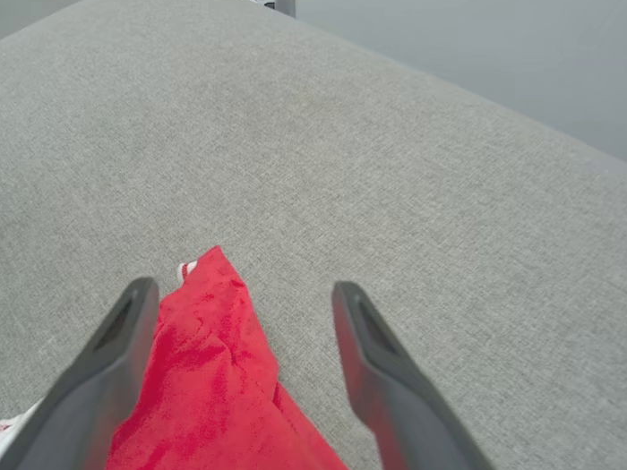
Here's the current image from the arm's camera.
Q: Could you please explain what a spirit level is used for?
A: A spirit level is used to check whether a surface is perfectly horizontal or vertical.
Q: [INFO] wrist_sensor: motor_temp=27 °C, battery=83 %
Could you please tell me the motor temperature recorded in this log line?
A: The motor temperature recorded is 27 °C.
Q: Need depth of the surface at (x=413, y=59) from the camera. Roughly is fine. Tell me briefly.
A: Roughly 634 mm.
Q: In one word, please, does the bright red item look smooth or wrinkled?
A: Wrinkled
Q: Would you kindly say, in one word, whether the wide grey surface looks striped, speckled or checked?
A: Speckled
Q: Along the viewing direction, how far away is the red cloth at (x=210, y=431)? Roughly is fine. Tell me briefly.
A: Around 168 mm.
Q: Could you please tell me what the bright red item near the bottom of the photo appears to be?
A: A piece of red cloth
